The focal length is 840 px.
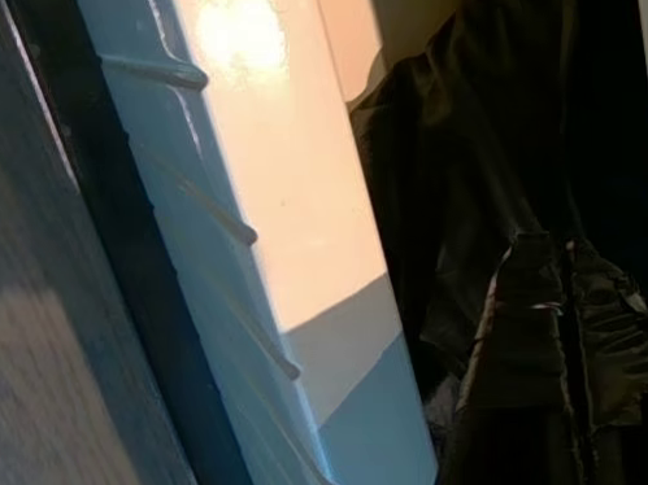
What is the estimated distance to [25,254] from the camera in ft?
1.698

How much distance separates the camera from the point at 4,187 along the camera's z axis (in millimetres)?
509

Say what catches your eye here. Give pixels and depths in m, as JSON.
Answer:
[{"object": "black umbrella", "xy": [477, 130], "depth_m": 0.206}]

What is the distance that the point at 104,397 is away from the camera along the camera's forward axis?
1.792ft

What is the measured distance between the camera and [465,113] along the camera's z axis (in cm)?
20.9

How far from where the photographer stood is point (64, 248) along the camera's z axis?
523mm

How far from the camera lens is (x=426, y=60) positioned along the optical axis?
0.231m

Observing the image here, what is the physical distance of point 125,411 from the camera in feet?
1.811

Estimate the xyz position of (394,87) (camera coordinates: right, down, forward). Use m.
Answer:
(0.020, -0.042, 0.232)

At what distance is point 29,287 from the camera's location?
0.521m

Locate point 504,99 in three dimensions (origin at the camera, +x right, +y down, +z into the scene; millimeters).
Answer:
(44, -35, 201)
